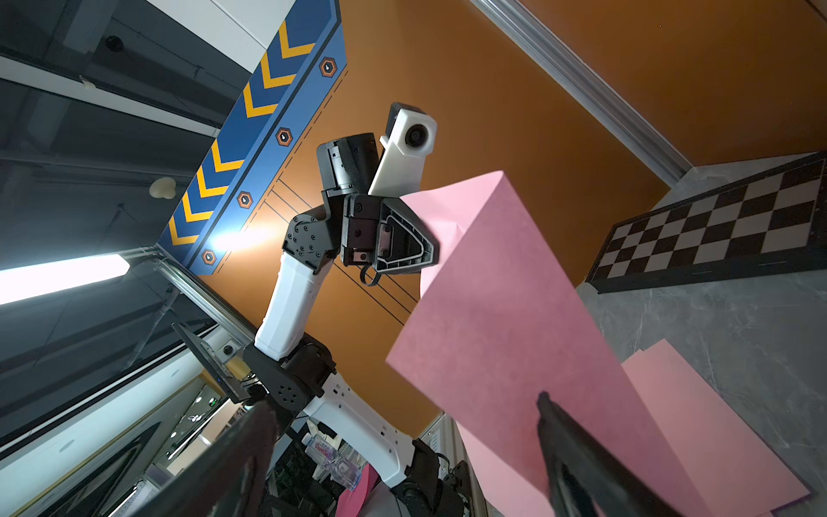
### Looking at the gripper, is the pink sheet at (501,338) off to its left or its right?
right

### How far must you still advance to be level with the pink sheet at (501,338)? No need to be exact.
1 cm

